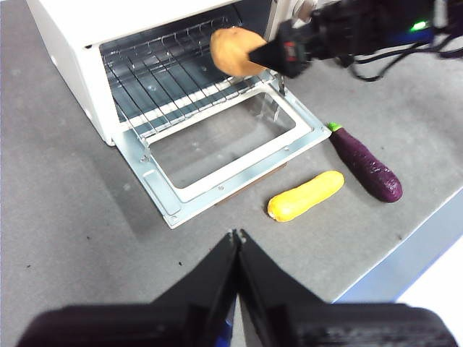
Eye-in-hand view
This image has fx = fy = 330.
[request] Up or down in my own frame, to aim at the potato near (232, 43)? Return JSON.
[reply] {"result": "up"}
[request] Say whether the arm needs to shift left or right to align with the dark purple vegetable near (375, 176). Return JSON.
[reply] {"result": "right"}
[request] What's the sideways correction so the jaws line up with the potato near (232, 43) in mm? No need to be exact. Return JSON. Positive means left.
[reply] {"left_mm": 7}
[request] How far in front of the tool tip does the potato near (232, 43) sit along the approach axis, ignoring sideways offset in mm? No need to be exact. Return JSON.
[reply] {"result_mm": 380}
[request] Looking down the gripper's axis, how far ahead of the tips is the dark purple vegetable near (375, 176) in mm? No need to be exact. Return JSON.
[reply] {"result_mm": 358}
